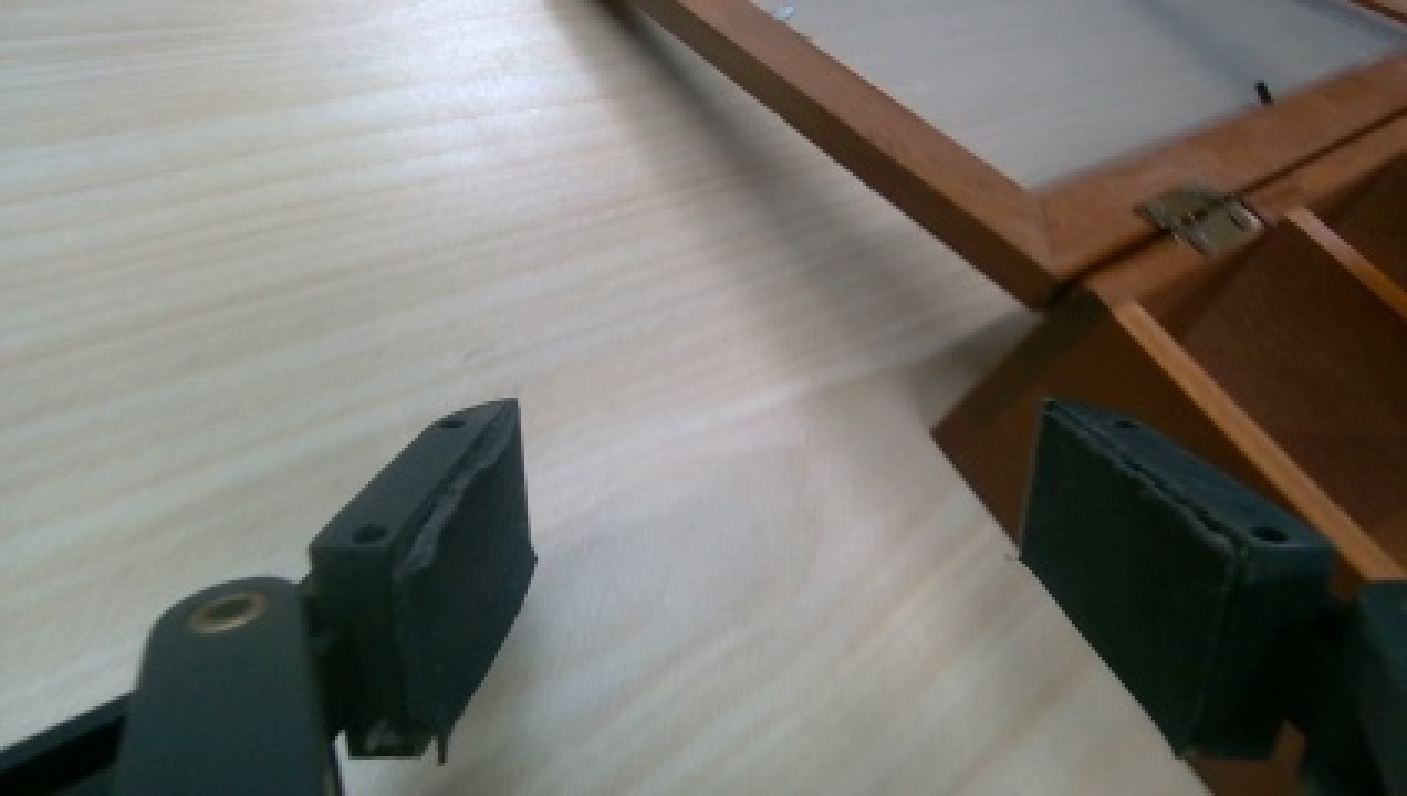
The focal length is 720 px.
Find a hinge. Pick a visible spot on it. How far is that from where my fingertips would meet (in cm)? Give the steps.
Where the fingertips would meet: at (769, 439), depth: about 11.2 cm
Hinge: at (1209, 217), depth: about 13.4 cm
Ahead = object depth - fingertip depth = 13.4 - 11.2 = 2.2 cm
Right of the fingertips: about 8.5 cm
Down from the fingertips: about -4.1 cm
Straight-line distance = sqrt(ahead^2 + right^2 + down^2) = sqrt(2.2^2 + 8.5^2 + (-4.1)^2) = 9.7 cm
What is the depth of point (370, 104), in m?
0.167
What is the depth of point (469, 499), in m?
0.071
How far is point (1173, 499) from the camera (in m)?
0.071
